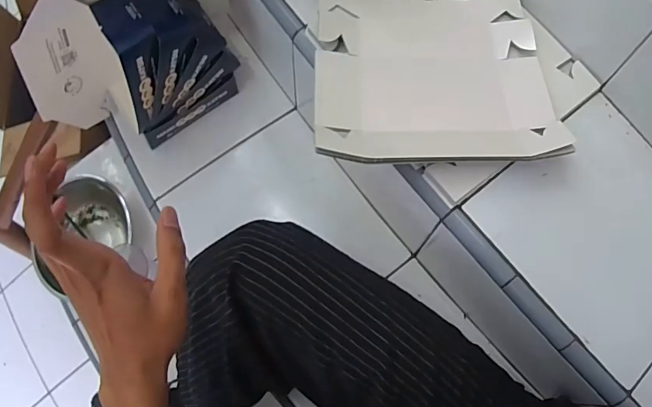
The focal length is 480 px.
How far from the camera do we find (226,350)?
1.586 feet

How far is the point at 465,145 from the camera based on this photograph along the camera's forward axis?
495 millimetres

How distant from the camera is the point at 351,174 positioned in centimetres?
72.4

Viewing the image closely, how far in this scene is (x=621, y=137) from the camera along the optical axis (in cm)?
54.1

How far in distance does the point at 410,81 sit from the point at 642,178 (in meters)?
0.338

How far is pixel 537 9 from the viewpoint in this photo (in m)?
0.582

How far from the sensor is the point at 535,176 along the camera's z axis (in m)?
0.520

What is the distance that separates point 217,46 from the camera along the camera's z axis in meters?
0.639

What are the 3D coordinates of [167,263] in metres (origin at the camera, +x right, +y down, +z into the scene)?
(-0.109, 0.041, 0.306)

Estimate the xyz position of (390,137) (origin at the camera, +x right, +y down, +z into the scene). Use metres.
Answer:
(0.068, -0.071, 0.502)

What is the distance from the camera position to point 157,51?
1.857 feet

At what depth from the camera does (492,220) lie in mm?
516

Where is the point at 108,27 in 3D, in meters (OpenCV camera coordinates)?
(-0.293, -0.209, 0.537)
